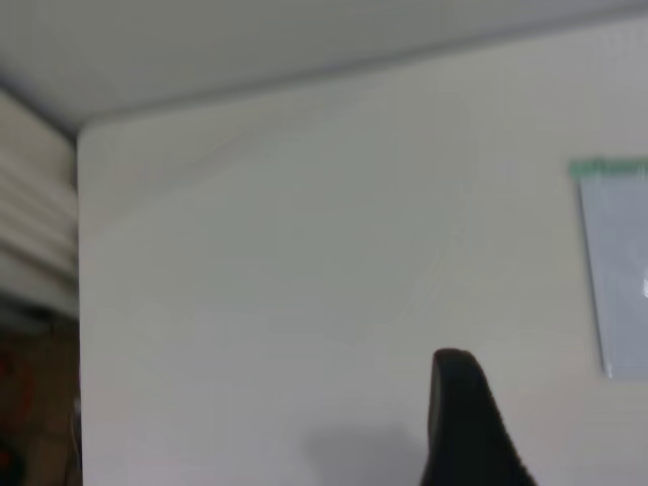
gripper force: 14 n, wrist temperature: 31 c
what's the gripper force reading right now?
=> 14 n
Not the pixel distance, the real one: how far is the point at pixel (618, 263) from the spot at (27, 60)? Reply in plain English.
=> The point at pixel (618, 263) and the spot at (27, 60) sit about 660 millimeters from each other.
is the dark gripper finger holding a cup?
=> no, there's no cup
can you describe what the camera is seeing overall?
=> it's a blurry view of a mostly bare, pale flat surface with a rounded corner at the upper left. a flat greyish-white item with a green strip along its top is partly in view on the right, and a dark finger-like shape pokes up from the bottom. the far left has some pale stacked-looking edges and a darker, brownish area below them.
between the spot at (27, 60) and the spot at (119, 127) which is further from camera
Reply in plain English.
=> Of the spot at (27, 60) and the spot at (119, 127), the camera is farther from the spot at (119, 127).
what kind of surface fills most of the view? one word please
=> table
